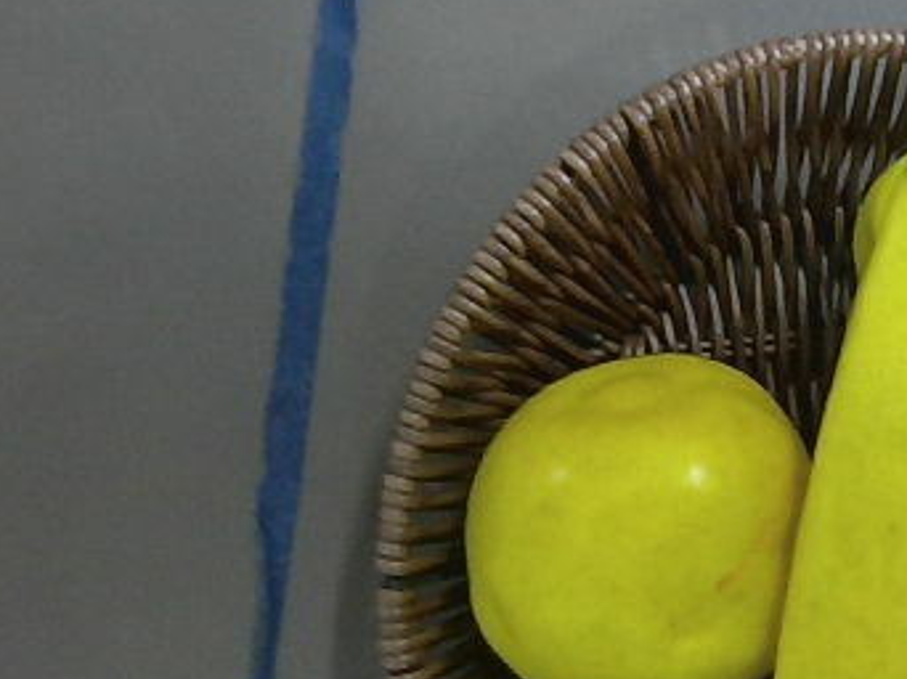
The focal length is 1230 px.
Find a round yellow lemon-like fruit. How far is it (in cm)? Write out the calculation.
Pixel: (635, 499)
Edge pixels: (469, 527), (784, 586)
Apparent size = √((784 - 469)² + (586 - 527)²) = 320 px
Physical size ≈ 6.0 cm
Depth = focal length · physical size / apparent size = 1230 · 6.0 / 320 = 23.1 cm
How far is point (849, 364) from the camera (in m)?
0.221
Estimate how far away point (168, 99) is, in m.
0.285
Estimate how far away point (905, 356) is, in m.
0.215
